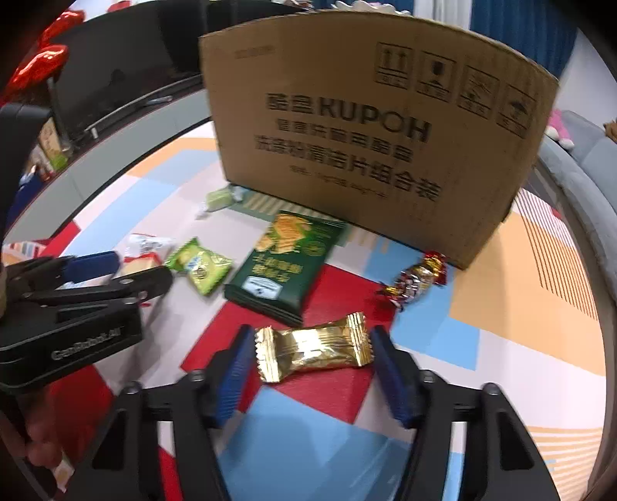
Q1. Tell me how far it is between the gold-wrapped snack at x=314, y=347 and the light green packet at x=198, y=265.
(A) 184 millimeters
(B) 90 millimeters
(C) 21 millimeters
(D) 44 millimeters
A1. B

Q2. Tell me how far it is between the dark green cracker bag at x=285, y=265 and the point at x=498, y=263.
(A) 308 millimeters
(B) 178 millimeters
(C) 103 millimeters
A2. B

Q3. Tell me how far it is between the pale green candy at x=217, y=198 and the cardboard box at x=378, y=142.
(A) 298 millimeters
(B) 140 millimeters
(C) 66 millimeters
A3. B

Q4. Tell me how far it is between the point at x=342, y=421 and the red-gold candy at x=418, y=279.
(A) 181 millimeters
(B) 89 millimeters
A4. B

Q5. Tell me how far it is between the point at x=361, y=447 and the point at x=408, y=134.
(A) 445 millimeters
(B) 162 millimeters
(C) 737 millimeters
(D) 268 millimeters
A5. B

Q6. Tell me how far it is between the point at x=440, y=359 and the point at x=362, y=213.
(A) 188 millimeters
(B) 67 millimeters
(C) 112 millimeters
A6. C

